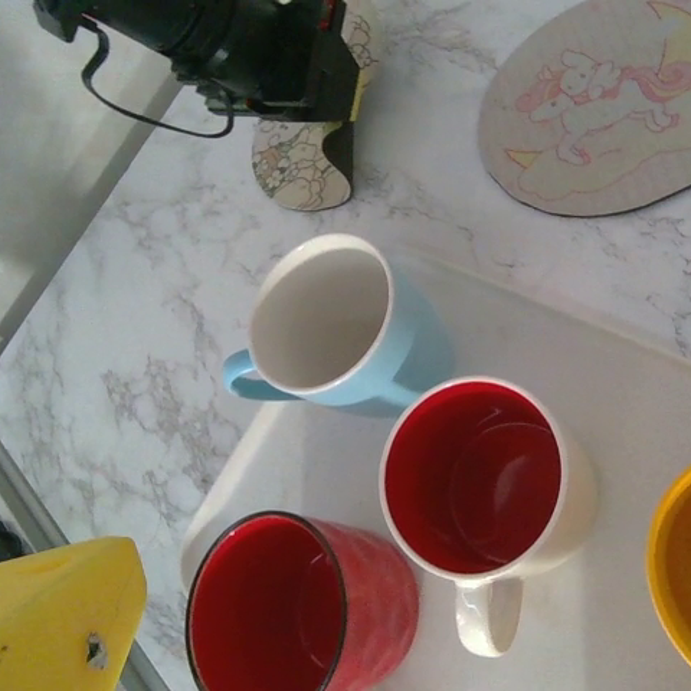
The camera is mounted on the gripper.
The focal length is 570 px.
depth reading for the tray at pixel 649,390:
29.2 centimetres.
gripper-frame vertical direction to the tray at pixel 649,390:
Down.
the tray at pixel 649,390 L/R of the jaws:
Right.
